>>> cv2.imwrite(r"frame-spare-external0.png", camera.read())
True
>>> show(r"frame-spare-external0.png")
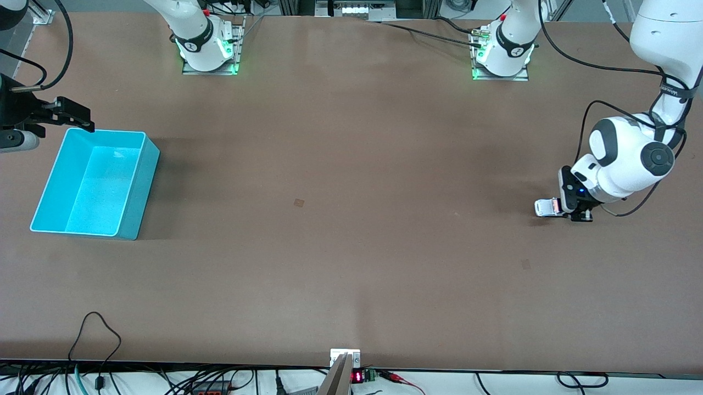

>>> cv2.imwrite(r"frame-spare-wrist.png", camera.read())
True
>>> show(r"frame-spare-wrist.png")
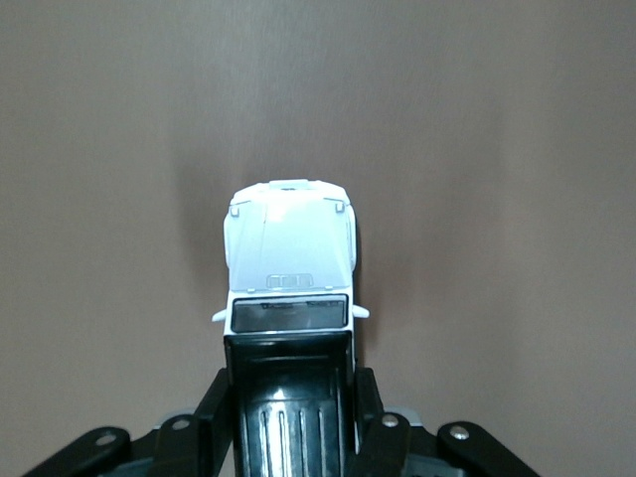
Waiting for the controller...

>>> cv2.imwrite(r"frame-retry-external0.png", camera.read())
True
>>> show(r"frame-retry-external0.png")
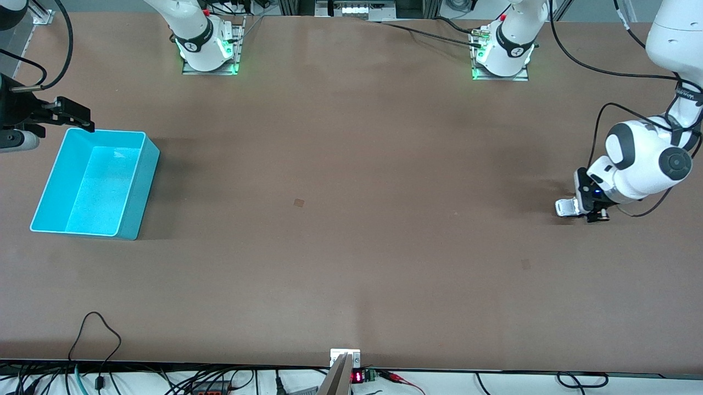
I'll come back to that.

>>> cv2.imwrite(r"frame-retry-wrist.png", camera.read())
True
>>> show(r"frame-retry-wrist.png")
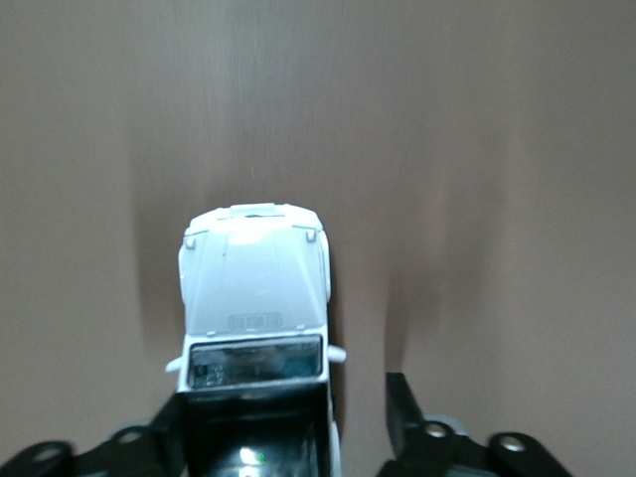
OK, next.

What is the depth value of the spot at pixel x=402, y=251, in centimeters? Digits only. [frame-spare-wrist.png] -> 17.2
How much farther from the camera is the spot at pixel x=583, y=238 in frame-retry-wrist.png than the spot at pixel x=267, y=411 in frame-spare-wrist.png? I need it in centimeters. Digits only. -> 2.8
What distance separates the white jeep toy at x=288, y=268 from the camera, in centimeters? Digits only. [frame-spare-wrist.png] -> 14.5
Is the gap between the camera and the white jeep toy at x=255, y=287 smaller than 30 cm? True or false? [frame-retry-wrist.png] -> true
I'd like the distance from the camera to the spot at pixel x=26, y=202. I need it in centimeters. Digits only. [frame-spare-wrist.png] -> 16.6
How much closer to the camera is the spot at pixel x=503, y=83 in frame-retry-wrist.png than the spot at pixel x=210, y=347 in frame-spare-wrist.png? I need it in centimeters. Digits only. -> 2.4
